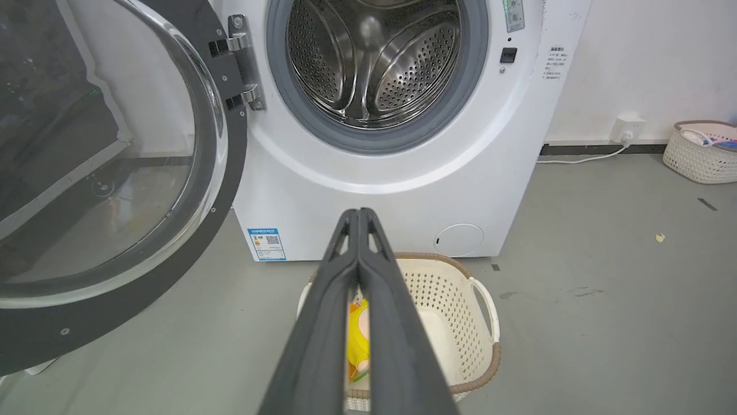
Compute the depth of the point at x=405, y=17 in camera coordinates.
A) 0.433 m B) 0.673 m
B)
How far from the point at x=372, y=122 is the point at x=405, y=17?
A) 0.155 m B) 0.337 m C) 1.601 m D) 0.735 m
B)
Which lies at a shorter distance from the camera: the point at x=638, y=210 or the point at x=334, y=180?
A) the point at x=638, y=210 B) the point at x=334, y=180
B)
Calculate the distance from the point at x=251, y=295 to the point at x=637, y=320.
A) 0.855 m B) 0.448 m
A)
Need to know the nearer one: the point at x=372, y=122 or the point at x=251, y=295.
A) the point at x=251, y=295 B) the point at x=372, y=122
B)
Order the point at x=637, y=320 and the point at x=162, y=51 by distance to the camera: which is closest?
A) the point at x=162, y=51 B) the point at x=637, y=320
A)
